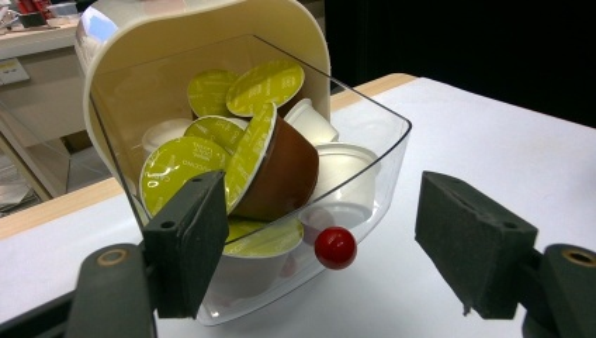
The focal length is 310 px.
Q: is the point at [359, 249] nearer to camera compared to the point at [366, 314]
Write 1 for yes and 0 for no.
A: 0
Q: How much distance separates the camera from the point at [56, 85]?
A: The depth is 49.3 in.
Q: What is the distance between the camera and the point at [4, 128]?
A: Somewhere near 48.4 in.
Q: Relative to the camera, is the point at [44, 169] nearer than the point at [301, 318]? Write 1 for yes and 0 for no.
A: 0
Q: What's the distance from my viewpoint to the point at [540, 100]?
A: Roughly 36.6 in.
